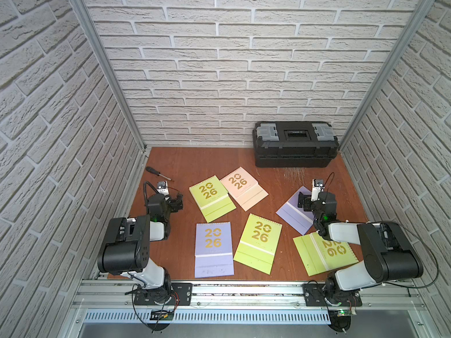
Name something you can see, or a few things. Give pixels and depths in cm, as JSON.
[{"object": "black handled screwdriver", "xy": [150, 170], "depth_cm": 110.9}, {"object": "black plastic toolbox", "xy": [276, 144], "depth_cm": 101.4}]
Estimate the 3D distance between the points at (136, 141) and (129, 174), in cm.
20.3
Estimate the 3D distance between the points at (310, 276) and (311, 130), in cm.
67.2
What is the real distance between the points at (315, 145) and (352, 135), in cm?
31.4
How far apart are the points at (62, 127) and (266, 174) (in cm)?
86.2
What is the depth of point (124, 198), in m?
1.065
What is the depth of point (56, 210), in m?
0.656
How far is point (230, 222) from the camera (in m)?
0.925
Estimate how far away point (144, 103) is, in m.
1.060
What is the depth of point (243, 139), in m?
1.233
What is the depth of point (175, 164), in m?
1.146
